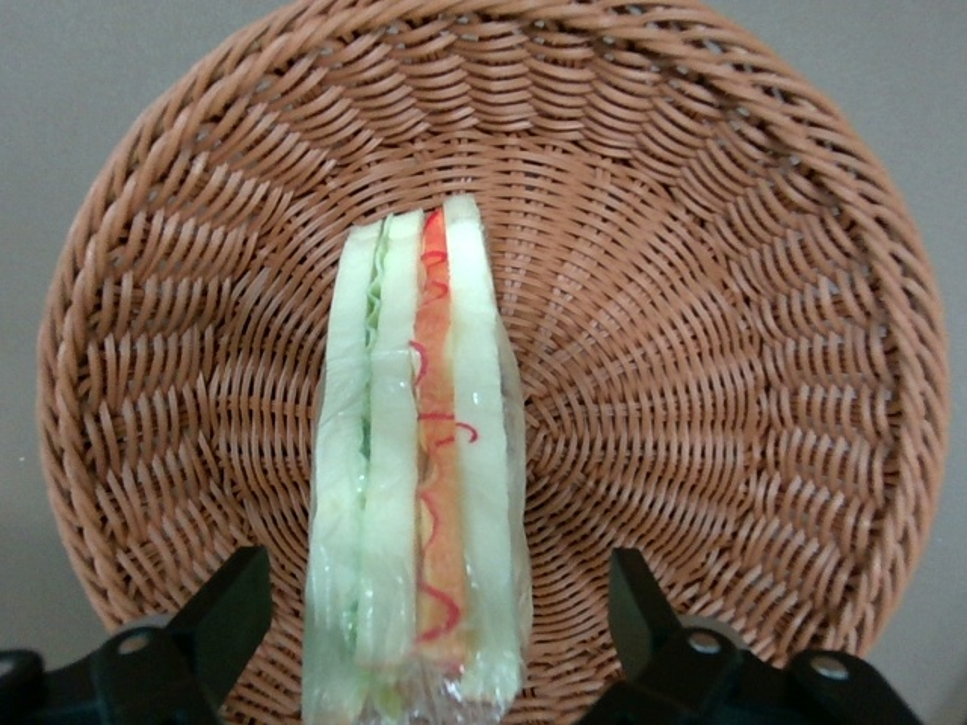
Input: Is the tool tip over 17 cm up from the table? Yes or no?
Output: No
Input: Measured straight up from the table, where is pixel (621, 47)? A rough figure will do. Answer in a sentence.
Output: Measured up from the table, pixel (621, 47) is at 5 cm.
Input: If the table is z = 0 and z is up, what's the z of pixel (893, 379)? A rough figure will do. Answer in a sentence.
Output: Pixel (893, 379) is 5 cm above the table.
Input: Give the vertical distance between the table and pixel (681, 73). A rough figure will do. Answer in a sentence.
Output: Relative to the table, the height of pixel (681, 73) is 5 cm.
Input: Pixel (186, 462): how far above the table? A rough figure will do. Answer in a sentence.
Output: Pixel (186, 462) is 2 cm above the table.
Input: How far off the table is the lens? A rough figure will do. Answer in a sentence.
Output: The lens's height over the table is 24 cm.
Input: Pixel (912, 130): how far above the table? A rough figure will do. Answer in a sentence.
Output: Pixel (912, 130) is 0 cm above the table.
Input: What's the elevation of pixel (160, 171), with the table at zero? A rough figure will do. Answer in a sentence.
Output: Pixel (160, 171) is 5 cm above the table.
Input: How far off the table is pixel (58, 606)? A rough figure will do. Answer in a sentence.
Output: Measured up from the table, pixel (58, 606) is at 0 cm.
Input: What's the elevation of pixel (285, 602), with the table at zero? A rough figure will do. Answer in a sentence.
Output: Pixel (285, 602) is 2 cm above the table.
